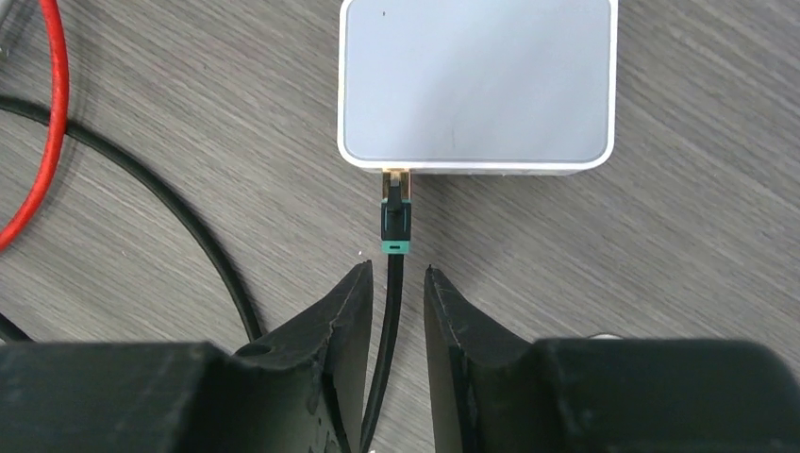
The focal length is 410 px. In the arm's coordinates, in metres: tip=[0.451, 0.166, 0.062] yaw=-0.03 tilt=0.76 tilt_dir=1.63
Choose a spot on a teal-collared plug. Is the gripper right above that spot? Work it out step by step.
Teal-collared plug: pixel (395, 205)
Spot straight below the gripper: (398, 263)
Gap right in the picture ≈ -0.001 m
Gap up in the picture ≈ 0.024 m
Picture right, in the arm's axes = (cos(yaw), sin(yaw)) = (cos(-0.03), sin(-0.03)) = (1.000, -0.030)
Picture up, in the arm's axes = (-sin(yaw), cos(yaw)) = (0.030, 1.000)
Move = gap right × picture right + gap up × picture up = -0.001 × (1.000, -0.030) + 0.024 × (0.030, 1.000) = (0.000, 0.024) m
Goal = tip + move = (0.451, 0.166) + (0.000, 0.024) = (0.451, 0.190) m
Distance to move = √(0.000² + 0.024²) = 0.024 m
Lined up (within 0.02 m)? 0.024 ≥ 0.02, so no
